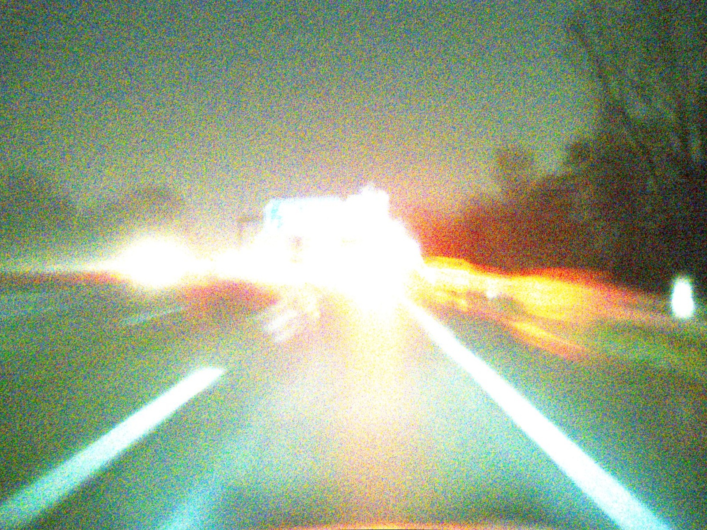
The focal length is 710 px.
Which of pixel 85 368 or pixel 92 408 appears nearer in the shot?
pixel 92 408

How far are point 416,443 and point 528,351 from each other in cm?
702

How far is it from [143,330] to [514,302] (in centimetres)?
1372

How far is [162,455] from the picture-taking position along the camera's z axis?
5.82 metres

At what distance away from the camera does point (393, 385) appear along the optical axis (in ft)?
29.4

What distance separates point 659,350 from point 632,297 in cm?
309

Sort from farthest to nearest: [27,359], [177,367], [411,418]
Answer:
1. [27,359]
2. [177,367]
3. [411,418]

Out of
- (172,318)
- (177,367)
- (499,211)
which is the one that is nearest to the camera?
(177,367)

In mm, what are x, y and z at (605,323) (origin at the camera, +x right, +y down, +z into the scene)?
(5305, 1174, 14832)

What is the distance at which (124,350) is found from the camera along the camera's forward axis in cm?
1240

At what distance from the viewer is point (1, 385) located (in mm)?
8846

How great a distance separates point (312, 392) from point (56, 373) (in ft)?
12.2

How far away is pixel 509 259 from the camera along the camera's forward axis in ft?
122

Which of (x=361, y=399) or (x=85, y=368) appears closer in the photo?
(x=361, y=399)

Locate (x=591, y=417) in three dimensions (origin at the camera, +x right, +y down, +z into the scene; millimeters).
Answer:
(2360, 1444, 6977)

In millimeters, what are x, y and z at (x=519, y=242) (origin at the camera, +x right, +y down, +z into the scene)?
(8546, -1090, 36405)

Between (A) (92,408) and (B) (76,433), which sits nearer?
(B) (76,433)

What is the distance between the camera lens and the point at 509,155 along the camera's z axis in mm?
37877

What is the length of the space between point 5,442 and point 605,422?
5.43 meters

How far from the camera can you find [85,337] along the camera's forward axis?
14.2 meters

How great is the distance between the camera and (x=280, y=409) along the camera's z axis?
7.53 meters

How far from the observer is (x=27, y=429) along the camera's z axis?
663 cm

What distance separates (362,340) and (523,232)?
1003 inches
